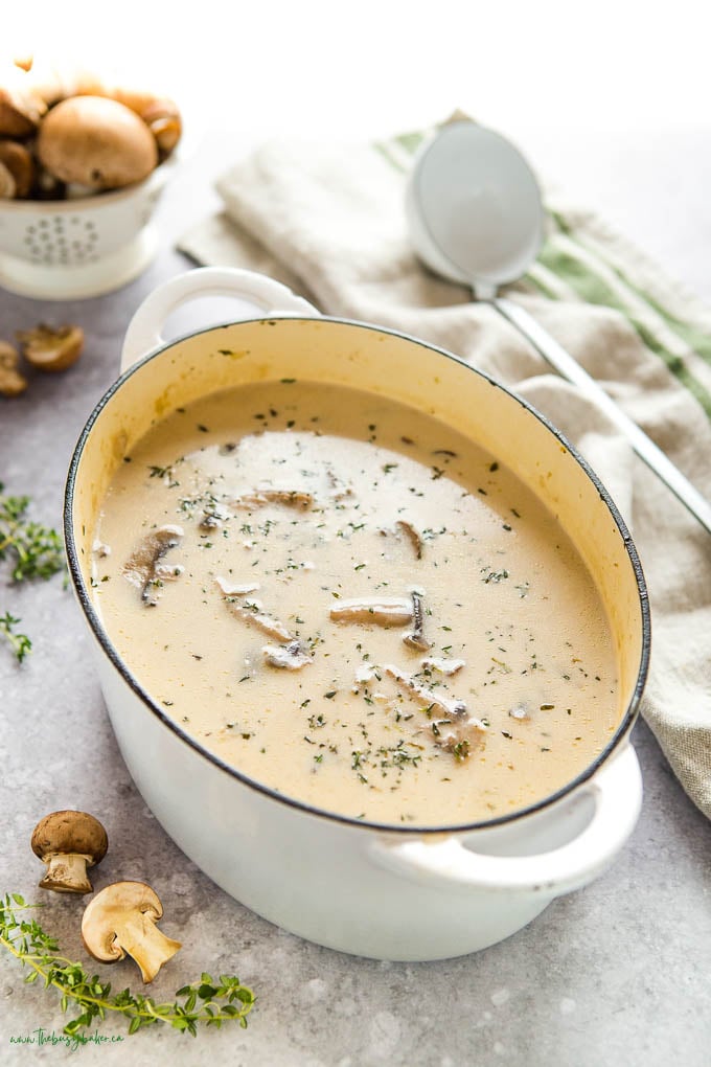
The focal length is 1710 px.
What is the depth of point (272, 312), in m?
0.909
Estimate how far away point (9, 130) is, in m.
0.965
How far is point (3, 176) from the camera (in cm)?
96.9
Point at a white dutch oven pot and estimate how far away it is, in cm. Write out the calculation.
Pixel: (278, 829)
Opposite edges: (235, 273), (459, 951)
Size in pixels = √((459 - 235)² + (951 - 273)²) = 714 px
Actual size ≈ 31.4 cm
Depth = focal length × actual size / size in pixels = 1710 × 31.4 / 714 = 75.2 cm
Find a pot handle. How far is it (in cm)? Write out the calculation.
Pixel: (541, 865)
Opposite edges: (381, 865), (639, 812)
Size in pixels = √((639 - 381)² + (865 - 812)²) = 263 px
Actual size ≈ 10.4 cm
Depth = focal length × actual size / size in pixels = 1710 × 10.4 / 263 = 67.6 cm
